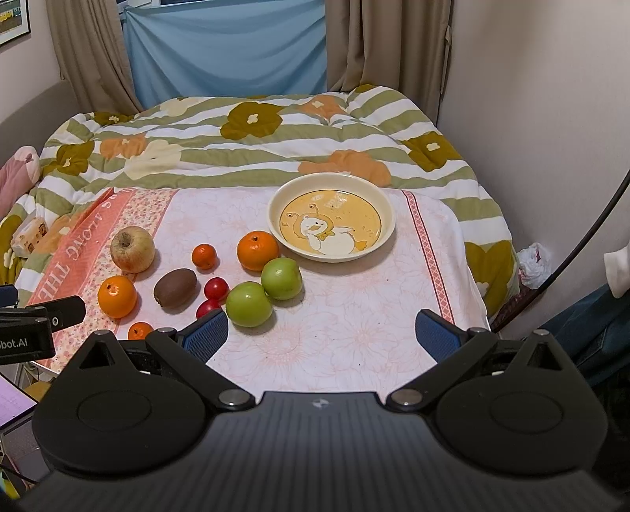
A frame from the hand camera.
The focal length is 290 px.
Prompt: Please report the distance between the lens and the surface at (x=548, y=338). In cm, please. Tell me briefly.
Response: It's 7.0 cm away.

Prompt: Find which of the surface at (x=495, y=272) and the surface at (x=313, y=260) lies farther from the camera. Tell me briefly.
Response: The surface at (x=495, y=272) is the farther one.

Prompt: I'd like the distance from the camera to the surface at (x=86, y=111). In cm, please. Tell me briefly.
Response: The surface at (x=86, y=111) sits about 122.0 cm away.

